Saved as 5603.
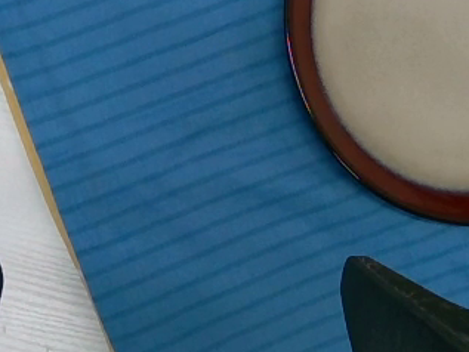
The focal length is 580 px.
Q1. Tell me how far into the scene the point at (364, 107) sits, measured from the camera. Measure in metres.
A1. Roughly 0.301 m.

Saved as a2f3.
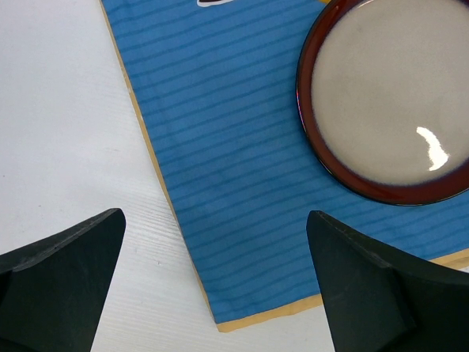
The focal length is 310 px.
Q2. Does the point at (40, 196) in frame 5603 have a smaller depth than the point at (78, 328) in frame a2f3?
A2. No.

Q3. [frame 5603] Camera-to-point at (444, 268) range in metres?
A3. Roughly 0.310 m.

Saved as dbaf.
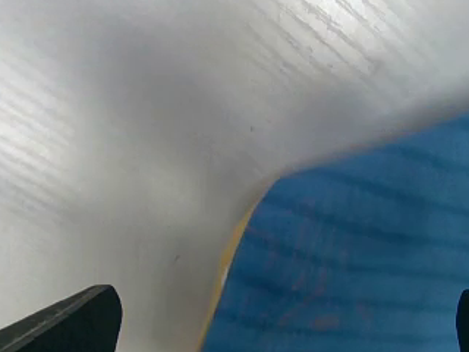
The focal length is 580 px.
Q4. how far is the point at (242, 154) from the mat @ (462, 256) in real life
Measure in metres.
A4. Roughly 0.075 m.

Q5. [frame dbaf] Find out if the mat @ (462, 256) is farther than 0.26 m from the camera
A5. No.

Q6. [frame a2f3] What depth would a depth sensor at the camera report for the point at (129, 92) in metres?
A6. Roughly 0.276 m.

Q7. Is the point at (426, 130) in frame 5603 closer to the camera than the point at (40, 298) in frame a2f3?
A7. No.

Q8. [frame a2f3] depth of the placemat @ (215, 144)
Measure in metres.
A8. Roughly 0.279 m.

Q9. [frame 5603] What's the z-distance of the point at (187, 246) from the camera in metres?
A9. Roughly 0.292 m.

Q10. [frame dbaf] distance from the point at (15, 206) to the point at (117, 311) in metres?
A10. Roughly 0.040 m.

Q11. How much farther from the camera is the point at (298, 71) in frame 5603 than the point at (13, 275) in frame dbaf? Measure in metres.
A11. 0.119 m.

